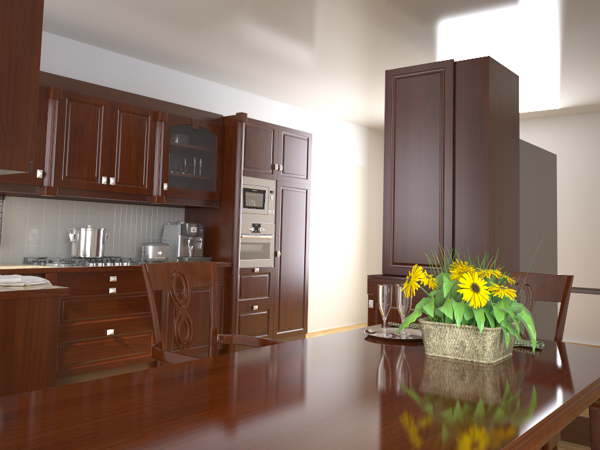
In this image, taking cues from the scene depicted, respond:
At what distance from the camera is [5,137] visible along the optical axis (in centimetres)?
222

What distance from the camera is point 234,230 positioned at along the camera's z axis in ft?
16.0

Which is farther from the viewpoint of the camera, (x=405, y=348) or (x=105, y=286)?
(x=105, y=286)

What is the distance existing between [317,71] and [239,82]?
2.69 ft

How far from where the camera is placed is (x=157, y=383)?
1.16 m

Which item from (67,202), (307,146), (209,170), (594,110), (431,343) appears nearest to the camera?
(431,343)

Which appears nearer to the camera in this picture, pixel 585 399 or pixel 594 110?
pixel 585 399

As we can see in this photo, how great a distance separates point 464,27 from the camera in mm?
3909

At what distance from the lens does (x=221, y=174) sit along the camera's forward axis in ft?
16.3

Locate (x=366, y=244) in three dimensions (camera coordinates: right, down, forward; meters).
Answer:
(0.84, 0.24, 7.62)

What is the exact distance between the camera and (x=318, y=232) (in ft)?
22.4

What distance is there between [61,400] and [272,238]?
169 inches

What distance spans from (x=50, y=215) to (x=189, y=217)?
4.07 ft

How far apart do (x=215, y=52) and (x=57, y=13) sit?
46.6 inches

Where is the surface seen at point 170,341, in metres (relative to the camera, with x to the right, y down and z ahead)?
(-0.94, 0.84, 4.43)

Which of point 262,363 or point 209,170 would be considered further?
point 209,170

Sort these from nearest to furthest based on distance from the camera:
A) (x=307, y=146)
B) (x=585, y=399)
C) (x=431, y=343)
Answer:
(x=585, y=399) < (x=431, y=343) < (x=307, y=146)

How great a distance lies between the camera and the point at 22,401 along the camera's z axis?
3.33 feet

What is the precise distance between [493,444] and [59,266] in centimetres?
335

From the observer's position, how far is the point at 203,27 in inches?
159

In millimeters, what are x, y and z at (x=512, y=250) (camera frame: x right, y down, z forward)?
(1402, 167, 3987)

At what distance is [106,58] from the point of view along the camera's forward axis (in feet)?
15.2

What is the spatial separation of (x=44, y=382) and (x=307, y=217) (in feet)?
11.8
